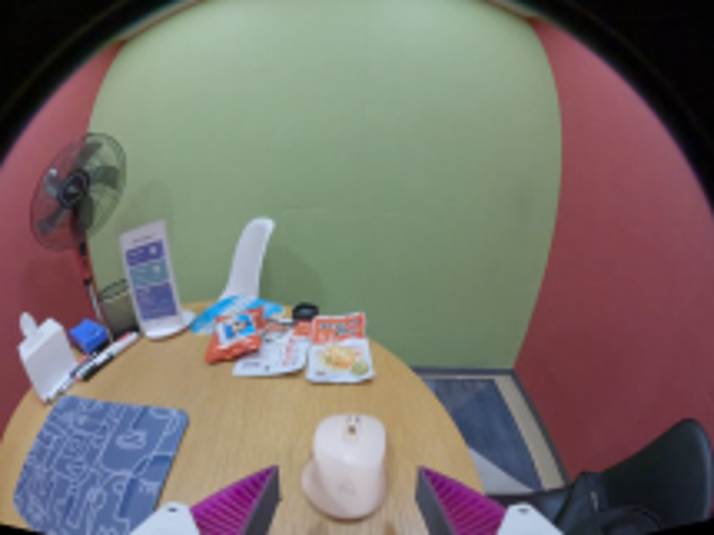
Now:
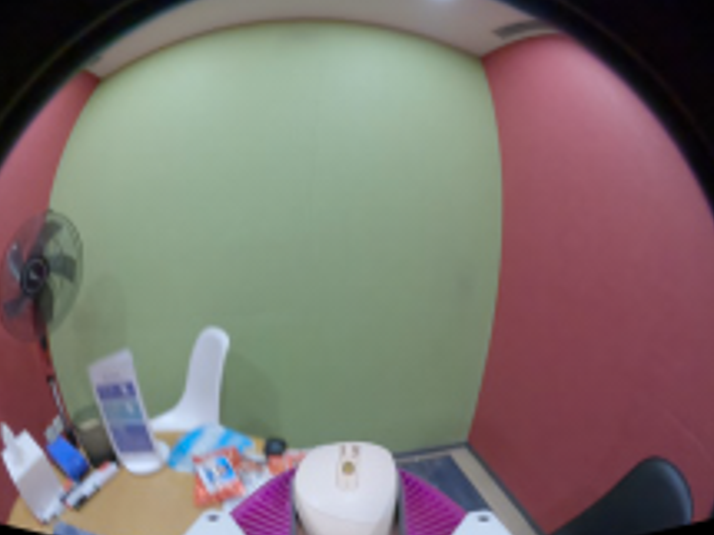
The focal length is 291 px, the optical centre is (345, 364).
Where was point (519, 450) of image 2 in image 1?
[563, 387]
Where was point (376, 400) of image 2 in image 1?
[426, 307]
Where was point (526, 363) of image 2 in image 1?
[580, 296]
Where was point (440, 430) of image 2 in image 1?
[487, 351]
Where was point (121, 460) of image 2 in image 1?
[142, 328]
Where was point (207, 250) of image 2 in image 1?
[257, 149]
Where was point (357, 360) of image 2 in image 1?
[408, 262]
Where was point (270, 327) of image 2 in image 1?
[320, 221]
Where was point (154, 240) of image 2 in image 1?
[202, 144]
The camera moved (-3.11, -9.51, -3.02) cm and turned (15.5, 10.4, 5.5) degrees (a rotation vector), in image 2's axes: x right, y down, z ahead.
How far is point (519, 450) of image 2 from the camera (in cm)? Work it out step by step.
In image 1: (563, 387)
Lens distortion: too large to triangulate
Depth ~ 117.5 cm
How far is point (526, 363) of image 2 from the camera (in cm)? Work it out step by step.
In image 1: (580, 296)
Lens distortion: too large to triangulate
Depth ~ 114.3 cm
